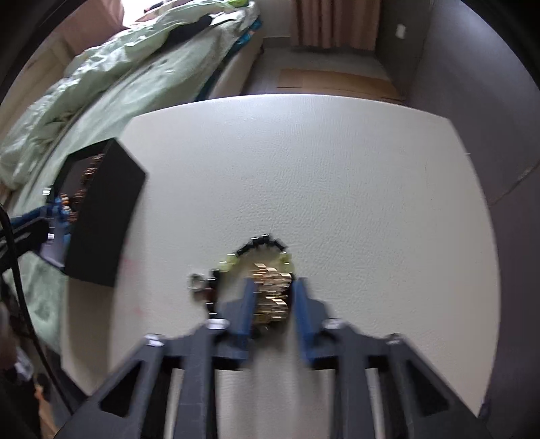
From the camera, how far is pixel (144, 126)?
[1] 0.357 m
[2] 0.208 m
[2]
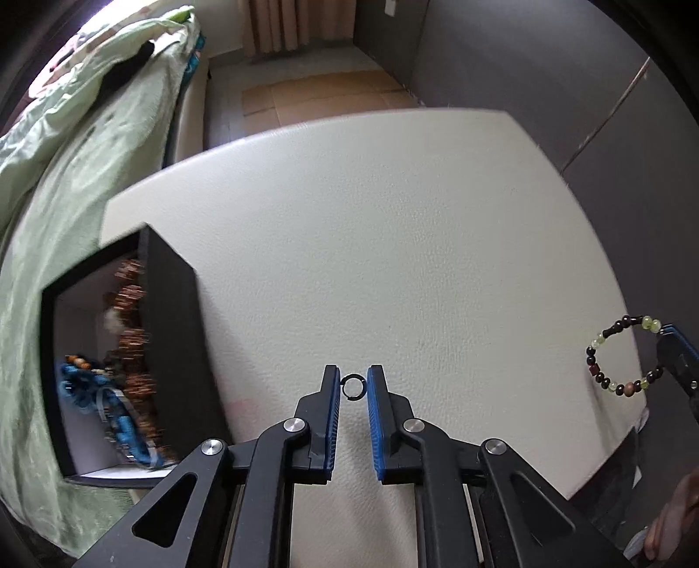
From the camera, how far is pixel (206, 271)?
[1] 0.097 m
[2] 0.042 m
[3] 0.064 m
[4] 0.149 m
[4]
